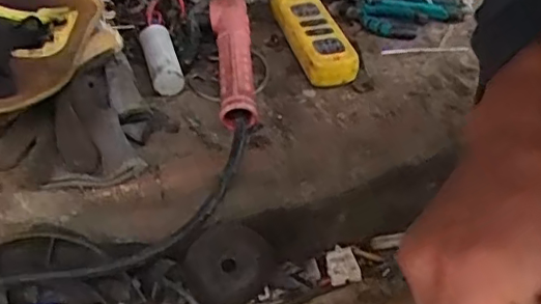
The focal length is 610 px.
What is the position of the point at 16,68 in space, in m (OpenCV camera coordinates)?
(-0.260, -0.085, 0.617)

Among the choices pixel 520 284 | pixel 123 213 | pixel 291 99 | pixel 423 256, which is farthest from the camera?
pixel 291 99

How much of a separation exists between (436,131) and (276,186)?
183mm

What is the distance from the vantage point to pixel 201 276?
635 millimetres

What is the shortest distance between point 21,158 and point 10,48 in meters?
0.13

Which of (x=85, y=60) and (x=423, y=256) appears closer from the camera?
(x=423, y=256)

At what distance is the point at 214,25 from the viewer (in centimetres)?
71.4

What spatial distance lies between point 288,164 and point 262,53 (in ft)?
0.59

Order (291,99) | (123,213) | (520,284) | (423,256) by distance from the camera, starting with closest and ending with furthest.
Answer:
(520,284), (423,256), (123,213), (291,99)

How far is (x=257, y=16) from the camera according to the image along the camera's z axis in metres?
0.81

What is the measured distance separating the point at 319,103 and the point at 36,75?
299 mm

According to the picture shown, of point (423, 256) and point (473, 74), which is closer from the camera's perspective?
point (423, 256)

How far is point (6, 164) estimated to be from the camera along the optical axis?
60.6cm

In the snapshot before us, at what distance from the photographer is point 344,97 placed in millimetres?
671

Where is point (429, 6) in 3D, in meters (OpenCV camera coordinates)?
(0.208, -0.189, 0.789)

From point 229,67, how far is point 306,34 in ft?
0.35

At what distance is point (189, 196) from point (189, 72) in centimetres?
16.5

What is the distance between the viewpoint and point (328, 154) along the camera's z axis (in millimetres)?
646

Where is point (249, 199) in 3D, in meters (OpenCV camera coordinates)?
(-0.022, 0.049, 0.623)

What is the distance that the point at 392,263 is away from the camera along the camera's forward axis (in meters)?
0.69

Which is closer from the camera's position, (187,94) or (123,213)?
(123,213)

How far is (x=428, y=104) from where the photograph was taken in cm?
66.6

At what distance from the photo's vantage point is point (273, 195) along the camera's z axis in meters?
0.63
